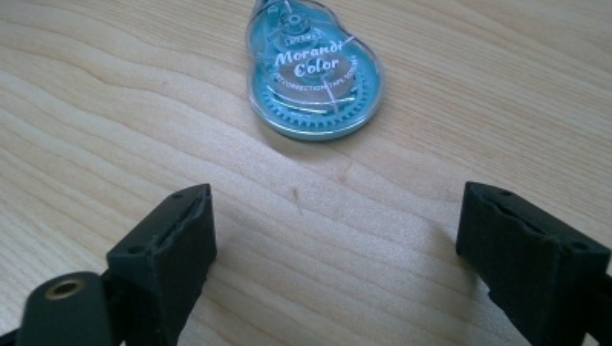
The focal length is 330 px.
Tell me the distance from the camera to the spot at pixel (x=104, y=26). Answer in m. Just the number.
0.159
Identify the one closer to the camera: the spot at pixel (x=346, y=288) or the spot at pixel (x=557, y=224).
spot at pixel (x=557, y=224)
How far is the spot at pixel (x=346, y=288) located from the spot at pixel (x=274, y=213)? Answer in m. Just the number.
0.033
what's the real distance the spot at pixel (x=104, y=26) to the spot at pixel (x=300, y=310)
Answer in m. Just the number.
0.158
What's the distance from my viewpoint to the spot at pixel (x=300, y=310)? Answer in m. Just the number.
0.095
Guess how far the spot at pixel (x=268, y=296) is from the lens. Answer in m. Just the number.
0.097
